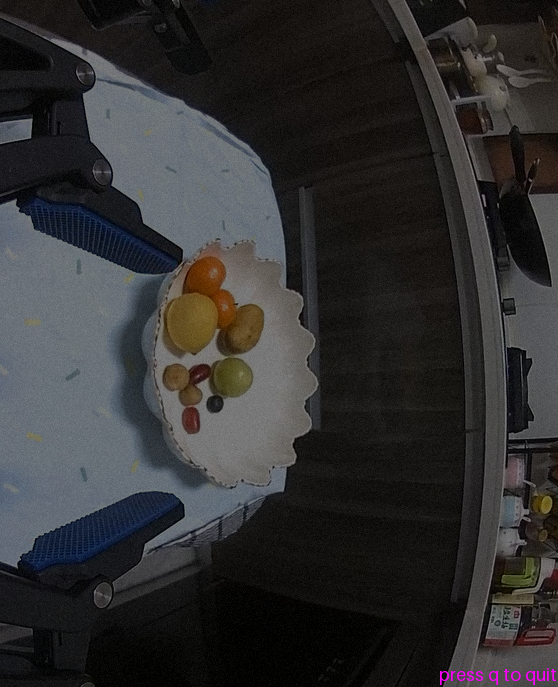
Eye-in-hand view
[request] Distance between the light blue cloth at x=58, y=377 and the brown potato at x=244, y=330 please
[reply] 0.231 meters
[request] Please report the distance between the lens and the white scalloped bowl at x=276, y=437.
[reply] 0.476 meters
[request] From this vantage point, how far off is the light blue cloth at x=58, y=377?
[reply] 0.284 meters
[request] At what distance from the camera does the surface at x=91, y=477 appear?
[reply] 0.293 meters
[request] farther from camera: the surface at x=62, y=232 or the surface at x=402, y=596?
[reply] the surface at x=402, y=596
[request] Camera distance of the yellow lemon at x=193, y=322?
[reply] 0.368 meters
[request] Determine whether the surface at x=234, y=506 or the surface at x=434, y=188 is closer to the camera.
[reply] the surface at x=234, y=506
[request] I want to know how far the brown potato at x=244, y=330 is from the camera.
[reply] 0.455 meters
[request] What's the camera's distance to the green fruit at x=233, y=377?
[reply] 0.427 meters
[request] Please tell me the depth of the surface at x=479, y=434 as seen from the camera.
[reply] 0.592 meters
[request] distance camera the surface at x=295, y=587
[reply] 0.739 meters
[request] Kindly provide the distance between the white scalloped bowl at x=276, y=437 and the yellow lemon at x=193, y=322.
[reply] 0.198 meters
